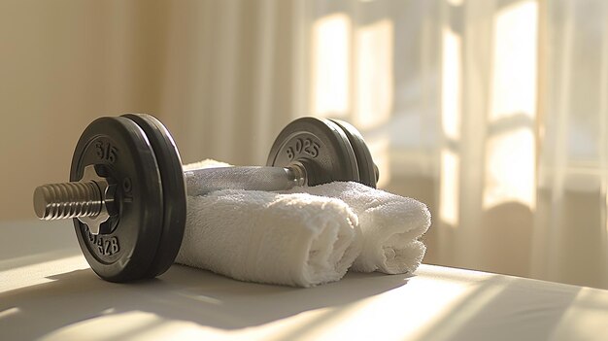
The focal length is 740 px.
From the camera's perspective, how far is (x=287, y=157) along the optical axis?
139cm

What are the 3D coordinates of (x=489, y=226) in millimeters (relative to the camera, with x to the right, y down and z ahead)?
(587, 178, 2346)

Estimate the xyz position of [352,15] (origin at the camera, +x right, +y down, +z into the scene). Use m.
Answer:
(0.17, -0.56, 2.68)

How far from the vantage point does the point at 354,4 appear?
2664mm

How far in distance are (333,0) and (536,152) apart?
95 cm

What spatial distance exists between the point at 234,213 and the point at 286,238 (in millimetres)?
114

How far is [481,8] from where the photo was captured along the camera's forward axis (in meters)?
2.36

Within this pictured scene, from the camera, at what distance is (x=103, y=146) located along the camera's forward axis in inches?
40.3

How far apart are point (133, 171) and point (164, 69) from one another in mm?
2429

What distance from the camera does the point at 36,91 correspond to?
9.83 feet

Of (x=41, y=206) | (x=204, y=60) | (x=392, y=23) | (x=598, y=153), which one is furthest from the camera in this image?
(x=204, y=60)

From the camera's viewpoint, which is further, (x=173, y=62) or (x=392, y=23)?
(x=173, y=62)

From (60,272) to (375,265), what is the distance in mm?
464

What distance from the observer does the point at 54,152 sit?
3.08m

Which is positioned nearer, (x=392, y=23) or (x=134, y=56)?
(x=392, y=23)

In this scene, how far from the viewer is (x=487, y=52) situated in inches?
92.7

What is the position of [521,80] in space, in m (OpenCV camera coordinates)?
(0.67, -0.28, 2.29)

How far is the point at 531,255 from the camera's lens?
2.25m

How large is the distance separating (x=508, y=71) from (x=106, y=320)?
5.87 feet

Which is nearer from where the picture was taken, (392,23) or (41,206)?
(41,206)

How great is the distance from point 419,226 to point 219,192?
1.01 feet

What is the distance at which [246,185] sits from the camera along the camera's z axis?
1222mm

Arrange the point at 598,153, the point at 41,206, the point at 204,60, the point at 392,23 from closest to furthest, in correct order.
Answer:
the point at 41,206 < the point at 598,153 < the point at 392,23 < the point at 204,60
